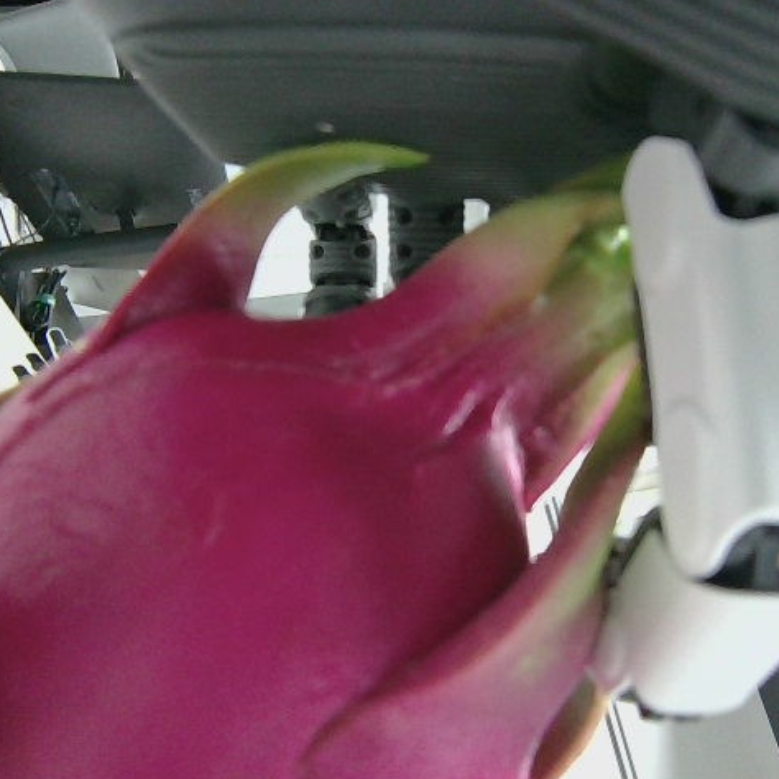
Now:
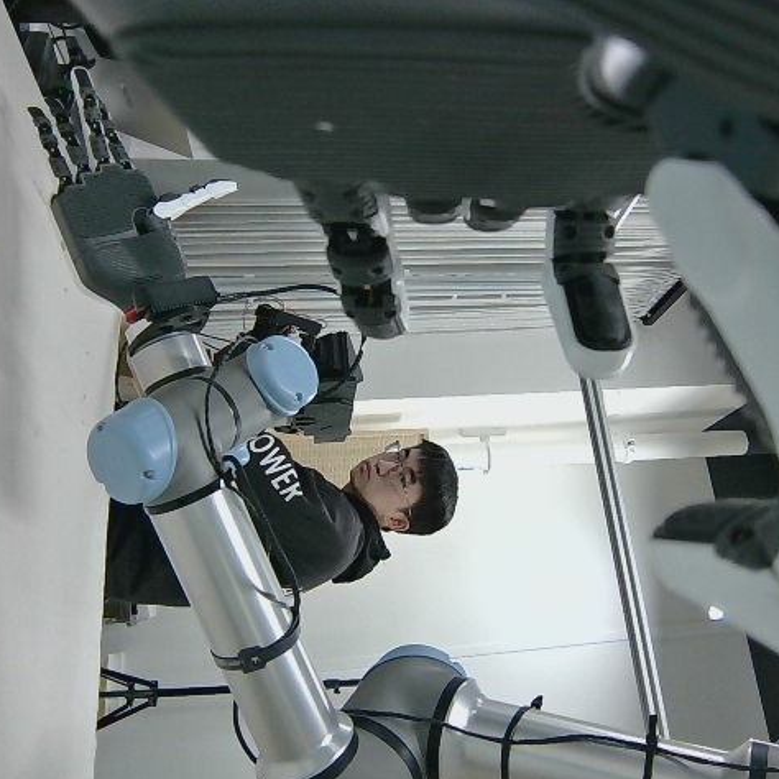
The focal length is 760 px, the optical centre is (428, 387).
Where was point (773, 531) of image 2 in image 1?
on the gripper
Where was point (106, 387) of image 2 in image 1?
hidden
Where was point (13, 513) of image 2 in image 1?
hidden
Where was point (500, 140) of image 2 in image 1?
on the gripper
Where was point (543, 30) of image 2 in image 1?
on the gripper
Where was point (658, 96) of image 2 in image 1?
on the gripper
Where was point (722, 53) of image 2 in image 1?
on the gripper
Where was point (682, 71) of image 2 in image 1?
on the gripper
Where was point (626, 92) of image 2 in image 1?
on the gripper
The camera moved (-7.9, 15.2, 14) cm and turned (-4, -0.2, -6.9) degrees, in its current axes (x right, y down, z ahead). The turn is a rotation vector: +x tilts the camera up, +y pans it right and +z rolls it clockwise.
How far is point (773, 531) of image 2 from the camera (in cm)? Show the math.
In image 1: it moves with the camera, so can't triangulate
Estimated depth ≈ 11.4 cm
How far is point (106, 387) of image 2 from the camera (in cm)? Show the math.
In image 1: hidden, so can't triangulate
Estimated depth ≈ 127.7 cm
